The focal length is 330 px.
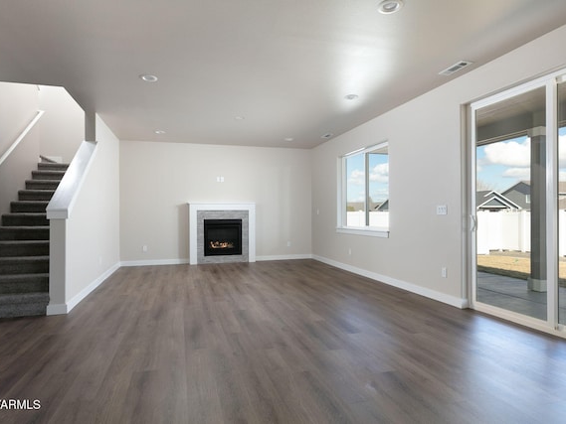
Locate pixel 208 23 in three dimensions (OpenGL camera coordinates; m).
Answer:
(-0.59, 1.49, -2.58)

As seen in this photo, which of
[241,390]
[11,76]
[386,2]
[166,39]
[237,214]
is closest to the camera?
[241,390]

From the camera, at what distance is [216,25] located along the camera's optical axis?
2615mm

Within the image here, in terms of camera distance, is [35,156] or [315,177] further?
[315,177]

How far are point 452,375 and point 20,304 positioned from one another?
408 cm

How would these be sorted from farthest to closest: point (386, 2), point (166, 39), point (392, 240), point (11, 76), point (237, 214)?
point (237, 214) → point (392, 240) → point (11, 76) → point (166, 39) → point (386, 2)

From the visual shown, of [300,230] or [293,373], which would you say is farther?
[300,230]

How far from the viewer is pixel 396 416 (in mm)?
1756

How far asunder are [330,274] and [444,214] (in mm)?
2372

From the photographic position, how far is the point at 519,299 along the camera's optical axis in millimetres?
3404

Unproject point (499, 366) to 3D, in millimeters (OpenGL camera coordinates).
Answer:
(1500, -1076, -2345)

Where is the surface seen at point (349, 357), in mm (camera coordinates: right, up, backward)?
(491, -1085, -2469)

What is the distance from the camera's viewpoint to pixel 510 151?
3.47 metres

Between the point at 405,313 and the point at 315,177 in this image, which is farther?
the point at 315,177

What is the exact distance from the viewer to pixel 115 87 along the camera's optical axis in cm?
387

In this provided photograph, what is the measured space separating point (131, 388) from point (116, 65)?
9.76 feet

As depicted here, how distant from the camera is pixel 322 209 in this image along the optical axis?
743 cm

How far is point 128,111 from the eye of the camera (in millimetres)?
4792

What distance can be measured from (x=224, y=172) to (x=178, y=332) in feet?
16.0

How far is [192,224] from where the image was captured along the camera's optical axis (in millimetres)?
6982

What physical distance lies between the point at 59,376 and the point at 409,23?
3.61 m

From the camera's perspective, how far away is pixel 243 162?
24.7 feet

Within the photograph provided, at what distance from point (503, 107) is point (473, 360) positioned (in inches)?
102
